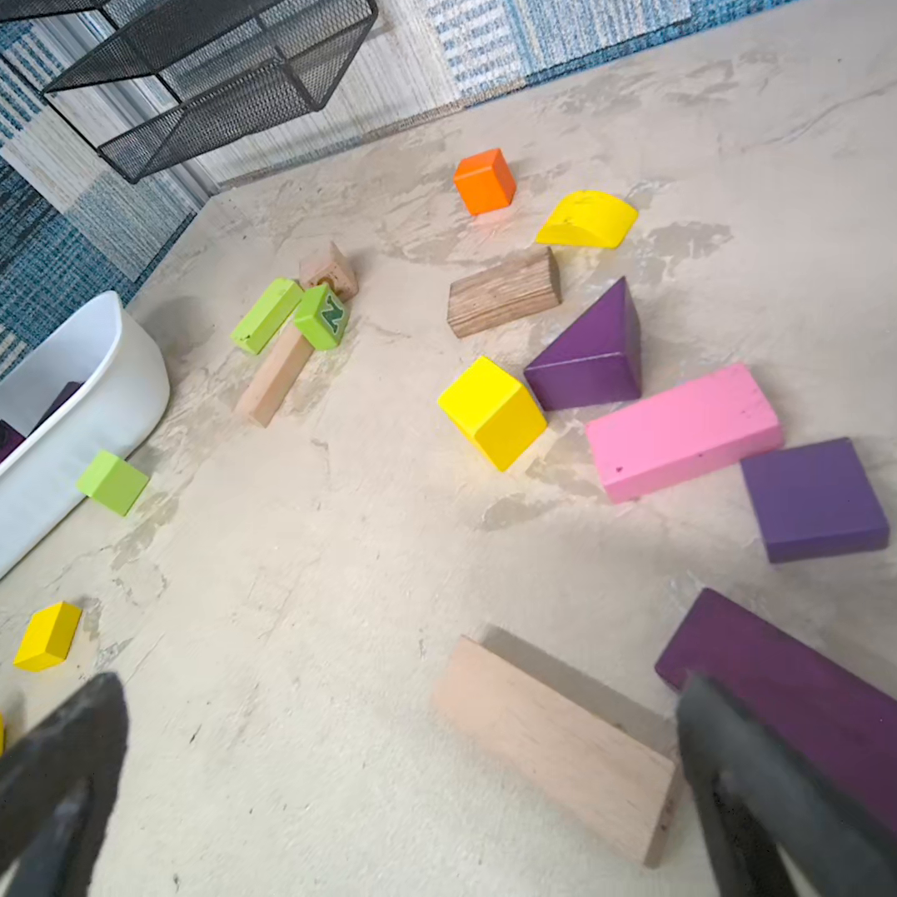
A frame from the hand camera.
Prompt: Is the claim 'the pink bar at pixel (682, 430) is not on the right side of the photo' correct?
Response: no

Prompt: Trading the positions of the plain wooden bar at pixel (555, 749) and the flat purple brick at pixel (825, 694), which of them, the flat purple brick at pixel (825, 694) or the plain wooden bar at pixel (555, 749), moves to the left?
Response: the flat purple brick

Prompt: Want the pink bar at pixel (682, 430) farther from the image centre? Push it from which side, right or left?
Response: left

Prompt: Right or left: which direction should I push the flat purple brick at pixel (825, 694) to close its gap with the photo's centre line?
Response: left

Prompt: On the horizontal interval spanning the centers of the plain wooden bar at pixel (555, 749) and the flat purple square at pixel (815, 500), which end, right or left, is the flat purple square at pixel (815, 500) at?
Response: right

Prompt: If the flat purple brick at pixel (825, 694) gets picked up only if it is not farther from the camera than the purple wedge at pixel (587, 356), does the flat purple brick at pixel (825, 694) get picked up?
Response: yes

